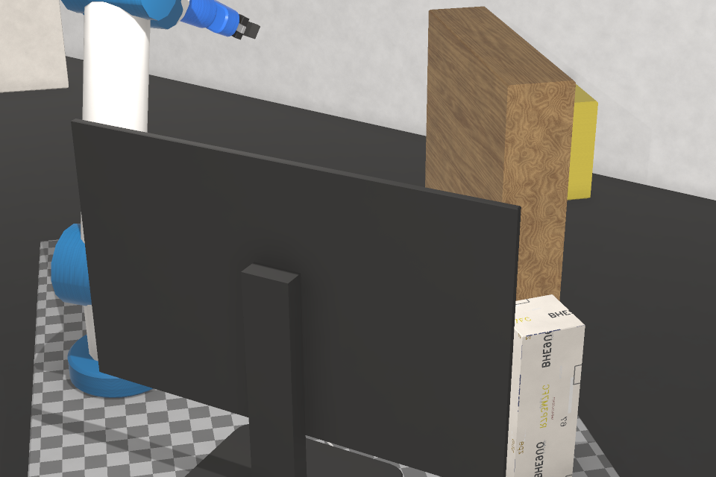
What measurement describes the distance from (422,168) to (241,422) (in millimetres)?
2517

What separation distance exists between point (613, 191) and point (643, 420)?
49.58 inches

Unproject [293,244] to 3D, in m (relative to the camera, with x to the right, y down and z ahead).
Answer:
(-0.064, 0.006, 1.205)

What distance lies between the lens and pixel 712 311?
305.3cm

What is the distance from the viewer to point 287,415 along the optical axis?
126.3 cm

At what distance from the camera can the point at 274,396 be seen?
1261 millimetres

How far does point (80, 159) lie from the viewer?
51.14 inches

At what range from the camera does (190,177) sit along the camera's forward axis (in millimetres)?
1235

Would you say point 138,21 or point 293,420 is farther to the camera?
point 138,21

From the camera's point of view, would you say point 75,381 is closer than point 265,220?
No

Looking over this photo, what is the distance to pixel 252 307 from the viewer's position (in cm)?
122.8

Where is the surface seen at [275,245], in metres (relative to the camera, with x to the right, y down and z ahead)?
(-0.083, 0.007, 1.217)

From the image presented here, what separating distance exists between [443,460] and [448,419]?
51 millimetres

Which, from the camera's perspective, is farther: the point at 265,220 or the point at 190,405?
the point at 190,405

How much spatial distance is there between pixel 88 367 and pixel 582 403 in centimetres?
144.0

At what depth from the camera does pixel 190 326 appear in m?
1.317

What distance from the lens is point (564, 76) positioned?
2799mm

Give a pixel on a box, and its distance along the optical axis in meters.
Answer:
[544,389], 1.298 meters
